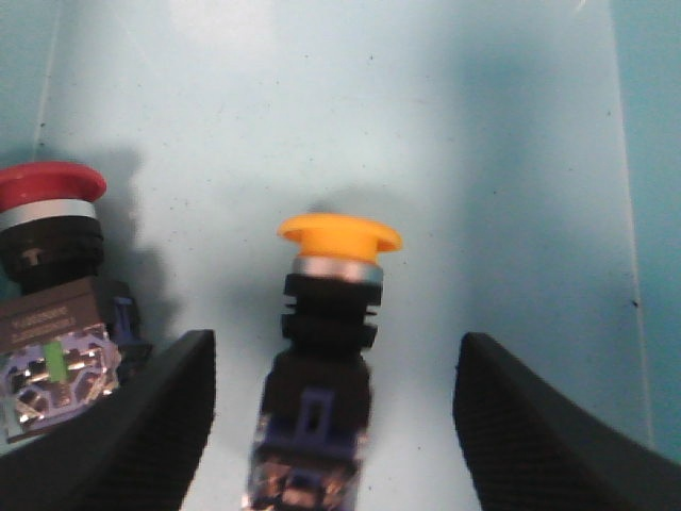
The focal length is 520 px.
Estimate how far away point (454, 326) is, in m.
0.190
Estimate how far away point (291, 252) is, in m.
0.197
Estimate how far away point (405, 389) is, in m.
0.188
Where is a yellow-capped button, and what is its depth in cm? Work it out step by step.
Location: (327, 234)
Opposite edges: (278, 230), (401, 243)
Span in pixels = sqrt((401 - 278)^2 + (243 - 230)^2) = 124 px
Physical span: about 3.9 cm
Depth = focal length * physical span / span in pixels = 520 * 3.9 / 124 = 16.4 cm
